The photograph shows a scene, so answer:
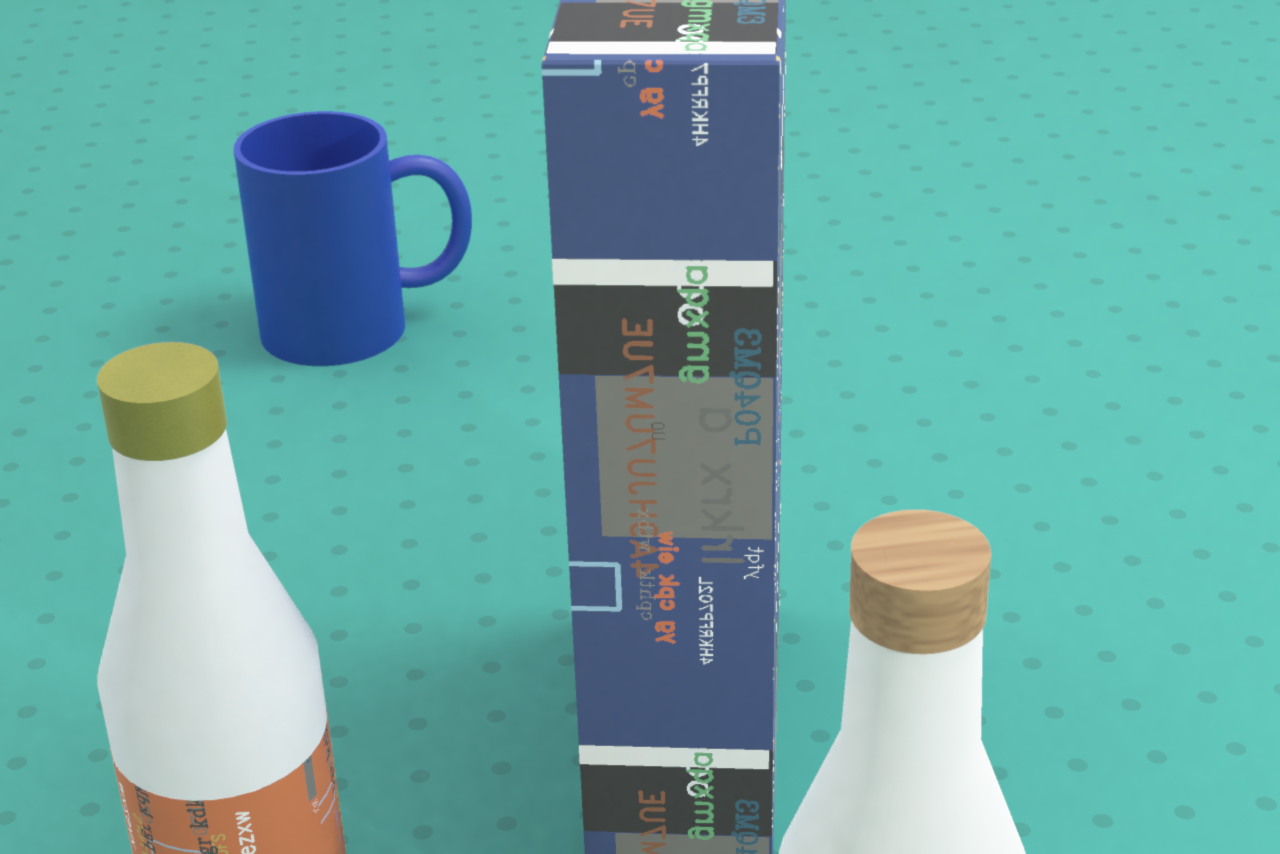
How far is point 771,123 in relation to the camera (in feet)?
1.666

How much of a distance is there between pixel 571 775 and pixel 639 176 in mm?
286

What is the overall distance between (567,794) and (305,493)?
0.741 feet

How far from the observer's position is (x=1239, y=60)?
1.267 meters

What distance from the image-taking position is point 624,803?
629 millimetres

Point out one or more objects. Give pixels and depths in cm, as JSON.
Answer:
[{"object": "mug", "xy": [333, 235], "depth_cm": 94.8}]

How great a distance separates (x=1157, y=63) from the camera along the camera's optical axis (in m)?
1.266

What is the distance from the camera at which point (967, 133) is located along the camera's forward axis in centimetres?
118.7

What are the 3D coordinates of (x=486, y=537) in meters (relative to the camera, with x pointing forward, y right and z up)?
(0.860, -0.063, -0.046)

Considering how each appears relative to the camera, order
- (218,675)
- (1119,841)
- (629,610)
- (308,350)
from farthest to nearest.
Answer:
(308,350) > (1119,841) > (629,610) > (218,675)

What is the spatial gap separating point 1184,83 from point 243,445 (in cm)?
62.8

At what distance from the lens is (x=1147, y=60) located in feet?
4.169

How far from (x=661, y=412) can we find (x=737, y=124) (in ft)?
0.281

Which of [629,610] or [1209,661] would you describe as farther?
[1209,661]

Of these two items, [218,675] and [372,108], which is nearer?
[218,675]

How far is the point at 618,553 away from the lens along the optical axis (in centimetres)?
58.0

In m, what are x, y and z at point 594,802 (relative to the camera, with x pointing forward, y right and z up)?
(0.630, -0.014, -0.114)

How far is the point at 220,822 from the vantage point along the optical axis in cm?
56.4
